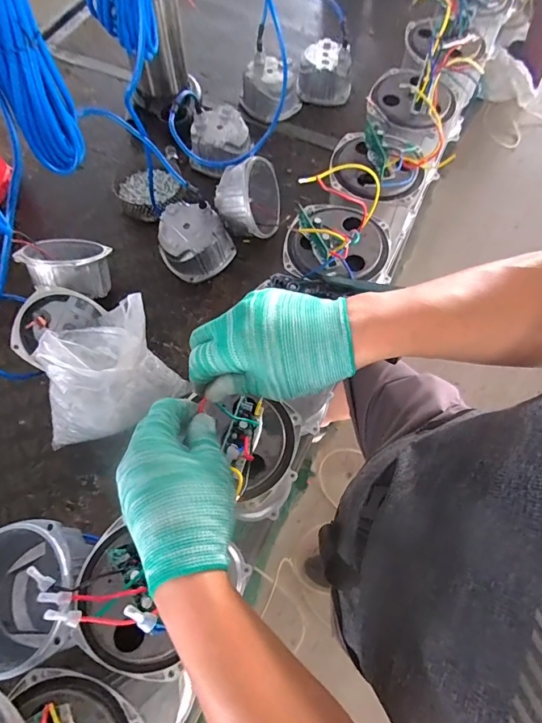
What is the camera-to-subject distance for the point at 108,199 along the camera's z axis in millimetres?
923

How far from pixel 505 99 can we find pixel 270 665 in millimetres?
2763

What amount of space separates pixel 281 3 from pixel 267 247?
34.45 inches

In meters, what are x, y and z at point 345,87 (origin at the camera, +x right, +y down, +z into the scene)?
(0.181, -0.631, 1.000)

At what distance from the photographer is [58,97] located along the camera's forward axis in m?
0.476

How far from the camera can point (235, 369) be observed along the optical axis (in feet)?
0.975

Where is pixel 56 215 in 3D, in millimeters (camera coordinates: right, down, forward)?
(-461, -303, 917)

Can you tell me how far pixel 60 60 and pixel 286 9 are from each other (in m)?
0.628

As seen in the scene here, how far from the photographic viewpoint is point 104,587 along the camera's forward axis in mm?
339

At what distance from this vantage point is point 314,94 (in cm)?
101.7

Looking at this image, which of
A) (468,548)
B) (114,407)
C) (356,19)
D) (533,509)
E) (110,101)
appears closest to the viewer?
(533,509)

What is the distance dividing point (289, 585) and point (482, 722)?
47.15 inches

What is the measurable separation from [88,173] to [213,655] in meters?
1.030

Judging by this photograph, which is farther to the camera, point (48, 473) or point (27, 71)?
point (48, 473)

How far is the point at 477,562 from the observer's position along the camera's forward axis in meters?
0.222

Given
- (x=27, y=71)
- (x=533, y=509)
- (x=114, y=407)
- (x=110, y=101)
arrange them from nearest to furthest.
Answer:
(x=533, y=509), (x=27, y=71), (x=114, y=407), (x=110, y=101)

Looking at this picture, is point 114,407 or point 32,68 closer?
point 32,68

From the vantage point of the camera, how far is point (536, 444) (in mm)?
234

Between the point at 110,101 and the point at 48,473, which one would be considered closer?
the point at 48,473

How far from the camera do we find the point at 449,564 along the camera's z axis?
24.5cm

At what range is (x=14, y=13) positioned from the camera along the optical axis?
1.319 ft

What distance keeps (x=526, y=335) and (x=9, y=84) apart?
545 millimetres

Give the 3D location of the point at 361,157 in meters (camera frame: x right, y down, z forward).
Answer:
(0.132, -0.286, 0.598)
